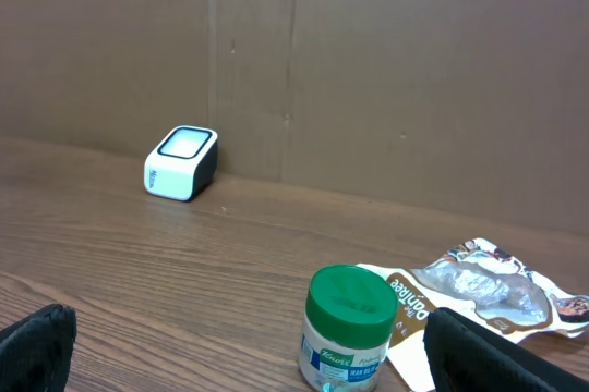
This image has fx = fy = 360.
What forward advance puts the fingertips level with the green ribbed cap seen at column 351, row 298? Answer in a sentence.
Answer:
Depth-wise, along the approach, the green ribbed cap seen at column 351, row 298 lies in front of the fingers by 0.131 m.
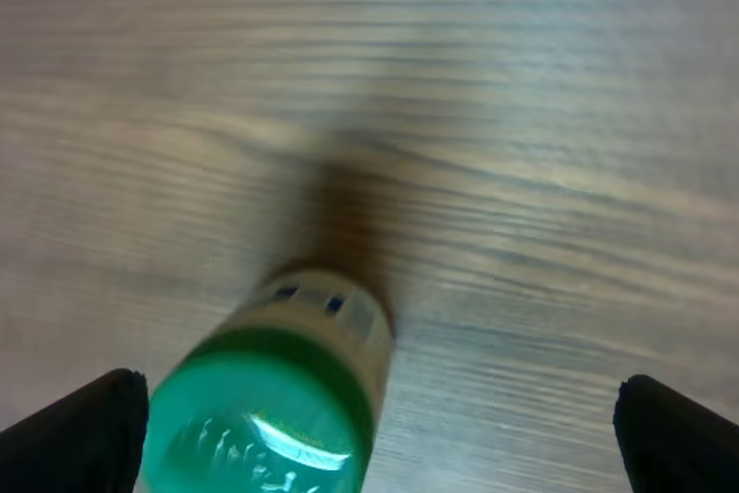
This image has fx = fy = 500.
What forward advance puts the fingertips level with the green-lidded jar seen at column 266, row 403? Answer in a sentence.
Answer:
Depth-wise, along the approach, the green-lidded jar seen at column 266, row 403 lies in front of the fingers by 0.026 m.
